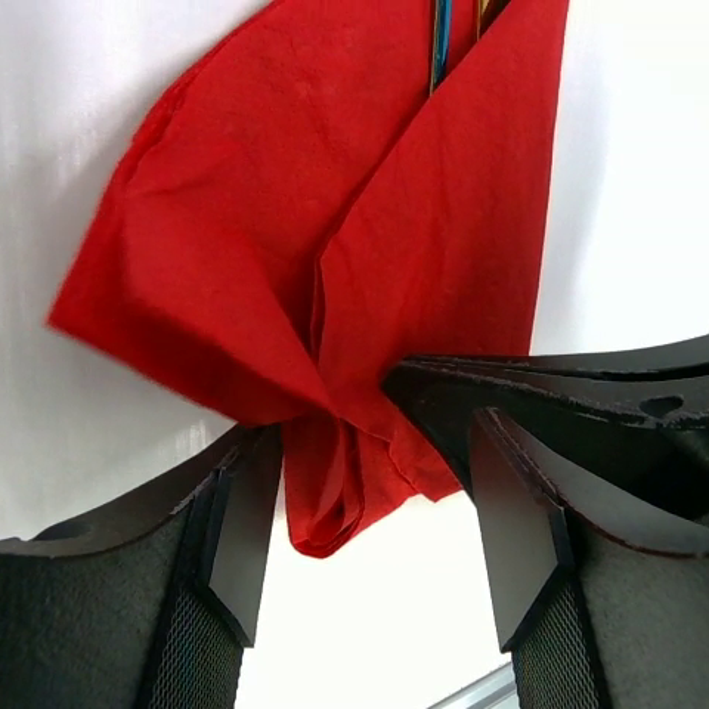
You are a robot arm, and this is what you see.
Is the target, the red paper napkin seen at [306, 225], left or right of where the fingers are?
left

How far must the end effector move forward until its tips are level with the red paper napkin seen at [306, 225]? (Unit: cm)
roughly 4.1 centimetres

